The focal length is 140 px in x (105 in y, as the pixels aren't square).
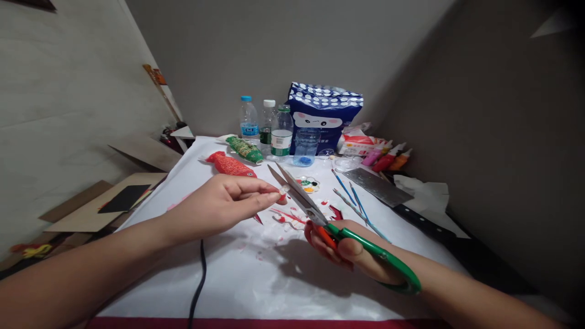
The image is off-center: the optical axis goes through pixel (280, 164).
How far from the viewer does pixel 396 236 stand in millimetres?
282

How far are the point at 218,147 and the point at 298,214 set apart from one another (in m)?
0.44

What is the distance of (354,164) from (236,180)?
470 mm

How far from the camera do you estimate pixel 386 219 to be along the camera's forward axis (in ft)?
1.03

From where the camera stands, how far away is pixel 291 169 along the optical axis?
1.527 ft

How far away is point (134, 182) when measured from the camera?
4.635ft

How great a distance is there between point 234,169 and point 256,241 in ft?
0.68

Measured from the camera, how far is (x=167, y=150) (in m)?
1.75

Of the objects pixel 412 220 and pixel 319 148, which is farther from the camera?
pixel 319 148

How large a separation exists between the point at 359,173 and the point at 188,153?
61.4 centimetres

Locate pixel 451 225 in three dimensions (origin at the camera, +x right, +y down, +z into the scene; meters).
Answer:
(0.358, 0.169, 0.299)

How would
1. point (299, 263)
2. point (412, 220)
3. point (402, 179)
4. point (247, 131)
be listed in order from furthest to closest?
1. point (247, 131)
2. point (402, 179)
3. point (412, 220)
4. point (299, 263)

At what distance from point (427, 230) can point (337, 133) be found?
0.40 meters

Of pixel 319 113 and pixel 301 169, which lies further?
pixel 301 169

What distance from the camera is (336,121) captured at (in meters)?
0.42

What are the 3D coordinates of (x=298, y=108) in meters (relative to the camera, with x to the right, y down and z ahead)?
(0.048, -0.206, 0.392)

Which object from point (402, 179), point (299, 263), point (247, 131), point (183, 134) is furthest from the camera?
point (183, 134)

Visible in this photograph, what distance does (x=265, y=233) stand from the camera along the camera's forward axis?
27.6cm

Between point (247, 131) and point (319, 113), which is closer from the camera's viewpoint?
point (319, 113)

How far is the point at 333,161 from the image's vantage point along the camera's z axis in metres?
0.52

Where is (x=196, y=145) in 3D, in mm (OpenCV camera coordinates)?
(-342, -108, 581)

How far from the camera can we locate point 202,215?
119 millimetres

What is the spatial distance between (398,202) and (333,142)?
0.30 m
